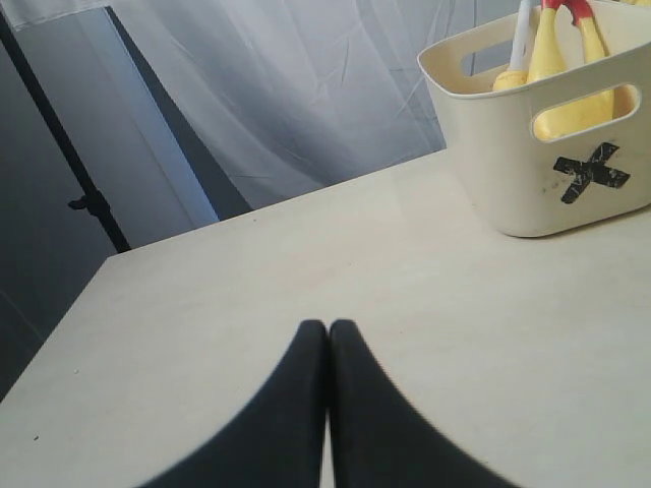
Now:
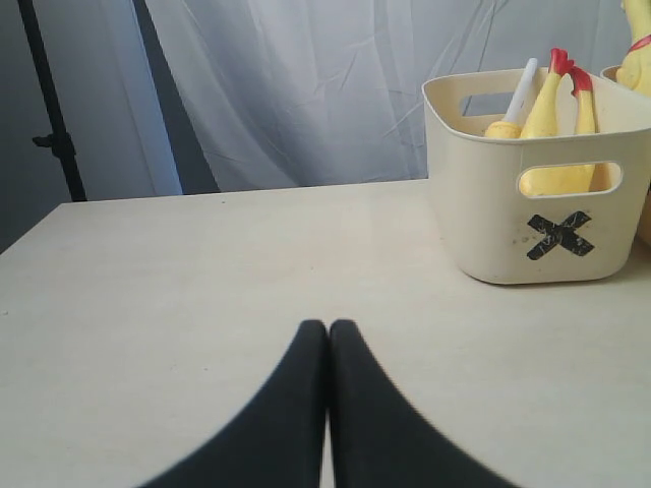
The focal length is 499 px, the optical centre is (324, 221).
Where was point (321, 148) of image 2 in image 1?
[338, 145]
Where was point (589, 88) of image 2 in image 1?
[589, 14]
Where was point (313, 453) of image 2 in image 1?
on the gripper
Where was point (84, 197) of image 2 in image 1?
[128, 246]
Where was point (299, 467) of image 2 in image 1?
on the gripper
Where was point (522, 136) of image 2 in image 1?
[528, 81]
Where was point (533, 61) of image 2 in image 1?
[525, 2]
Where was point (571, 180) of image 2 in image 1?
[590, 112]
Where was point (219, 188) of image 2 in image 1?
[251, 207]
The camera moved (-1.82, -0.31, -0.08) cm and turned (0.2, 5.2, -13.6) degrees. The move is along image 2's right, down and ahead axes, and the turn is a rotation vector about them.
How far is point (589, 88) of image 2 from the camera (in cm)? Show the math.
Same point in image 1: (589, 14)
Lens distortion: small
Without the rotation = (589, 14) rotated by (-0.2, -5.2, 13.6) degrees = (572, 85)
Parallax in x = 572 - 589 = -17 px
Pixels from centre = 572 - 324 = 248 px
Depth = (focal length × move right - pixels from centre × move ahead) / parallax = (499 × (-1.82) - 248 × (-0.08)) / (-17) = (-908.18 - (-19.84)) / (-17) = -888.34 / (-17) = 52.3 cm
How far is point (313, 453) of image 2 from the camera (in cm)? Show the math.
Same point in image 1: it moves with the camera, so can't triangulate
Estimated depth ≈ 6.8 cm
